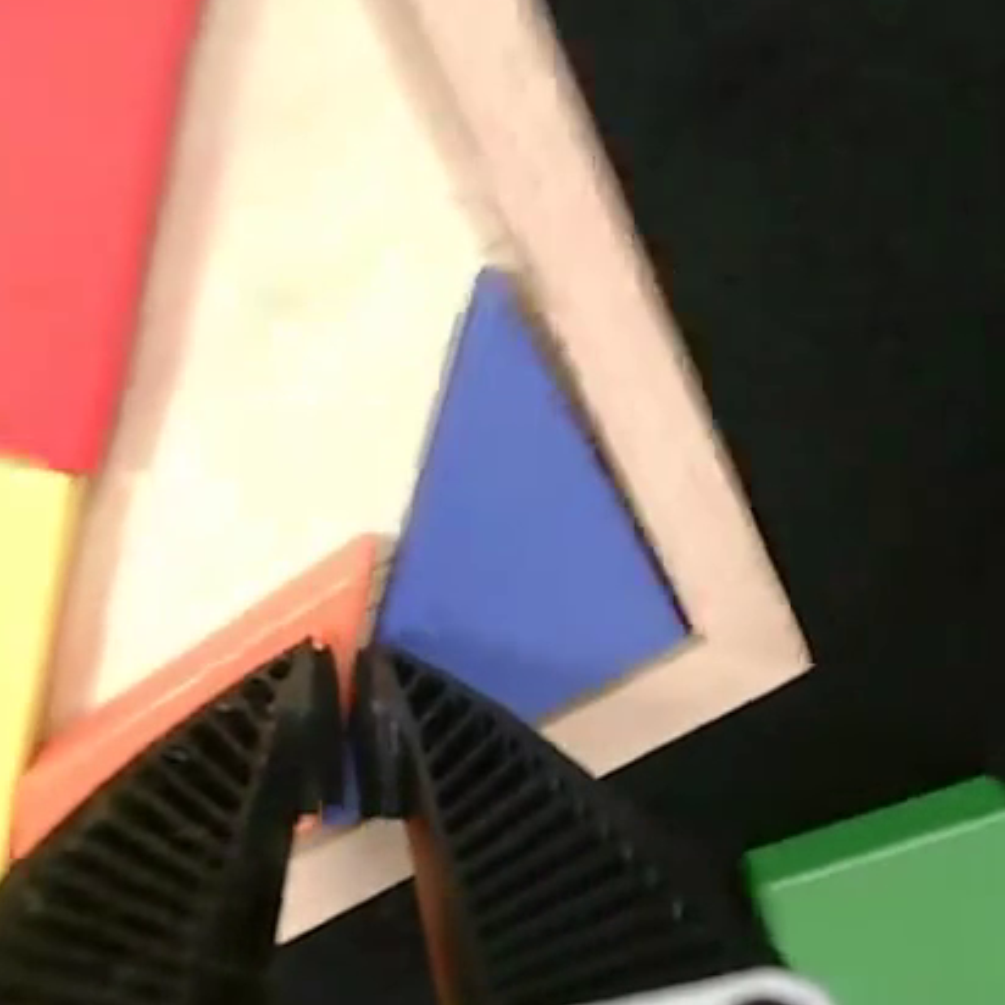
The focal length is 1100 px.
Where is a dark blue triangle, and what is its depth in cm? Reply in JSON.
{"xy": [513, 535], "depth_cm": 12.9}
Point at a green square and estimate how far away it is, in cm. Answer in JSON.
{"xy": [903, 915], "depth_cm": 14.6}
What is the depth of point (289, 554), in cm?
13.3
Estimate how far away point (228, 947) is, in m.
0.090
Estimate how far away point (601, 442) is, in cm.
12.7
